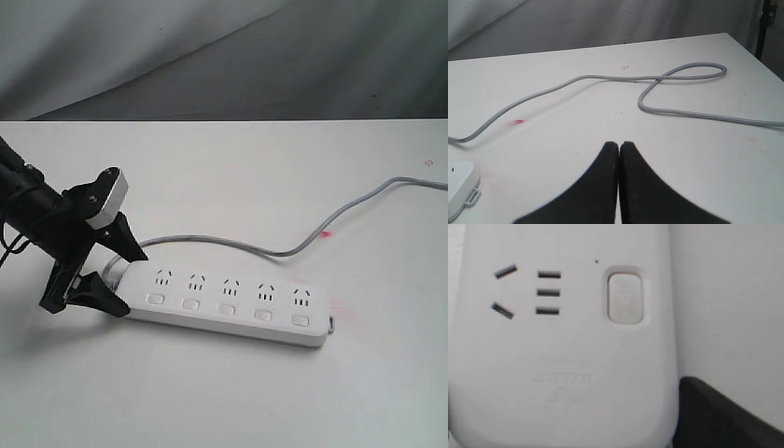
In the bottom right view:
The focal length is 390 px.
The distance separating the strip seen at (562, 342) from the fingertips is 2.5 cm.
